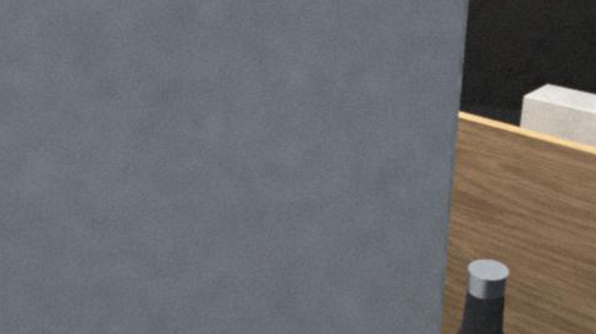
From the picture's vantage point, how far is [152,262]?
0.341m

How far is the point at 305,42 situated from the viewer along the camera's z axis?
14.00 inches

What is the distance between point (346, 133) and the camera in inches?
15.37

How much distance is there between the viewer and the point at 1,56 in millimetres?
273

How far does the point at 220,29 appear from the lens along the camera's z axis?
0.325 metres
